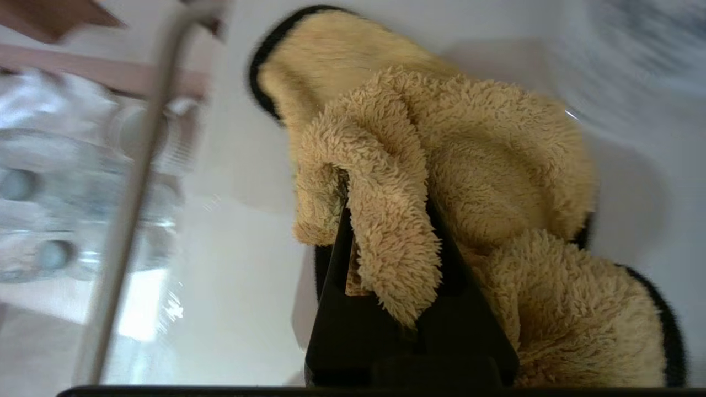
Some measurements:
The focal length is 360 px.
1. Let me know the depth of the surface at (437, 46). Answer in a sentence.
The z-distance from the camera to the surface at (437, 46) is 15.7 centimeters.
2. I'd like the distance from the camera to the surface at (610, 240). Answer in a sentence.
In this image, the depth of the surface at (610, 240) is roughly 13.4 centimeters.
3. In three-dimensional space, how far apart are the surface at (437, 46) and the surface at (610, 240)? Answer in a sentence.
Measured in 3D, the distance from the surface at (437, 46) to the surface at (610, 240) is 10.4 centimeters.
